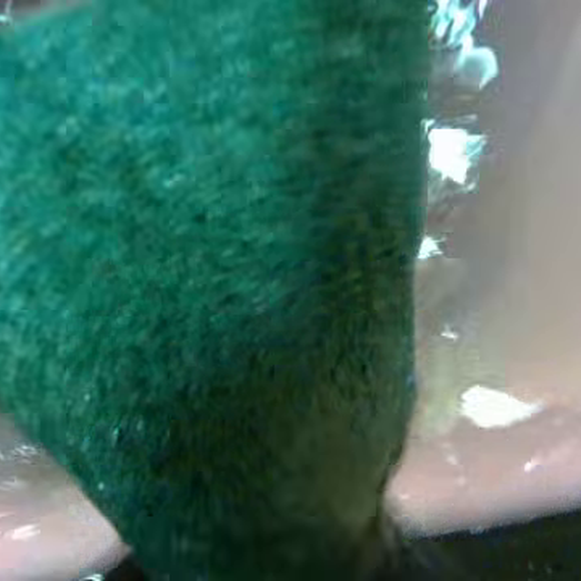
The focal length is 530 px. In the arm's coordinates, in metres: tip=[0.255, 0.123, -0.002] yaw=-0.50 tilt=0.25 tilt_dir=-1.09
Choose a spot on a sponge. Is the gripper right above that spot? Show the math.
Sponge: pixel (99, 196)
Where the gripper would land: (265, 459)
Error right in the picture ≈ -0.020 m
Error up in the picture ≈ 0.056 m
Picture right, in the arm's axes = (cos(yaw), sin(yaw)) = (cos(-0.50), sin(-0.50)) = (0.878, -0.479)
Picture up, in the arm's axes = (-sin(yaw), cos(yaw)) = (0.479, 0.878)
Move = error right * picture right + error up * picture up = -0.020 * (0.878, -0.479) + 0.056 * (0.479, 0.878) = (0.009, 0.059) m
Target = tip + move = (0.255, 0.123) + (0.009, 0.059) = (0.264, 0.182) m
Distance to move = sqrt(0.009^2 + 0.059^2) = 0.060 m
Lined up (within 0.02 m)? 0.060 >= 0.02, so no
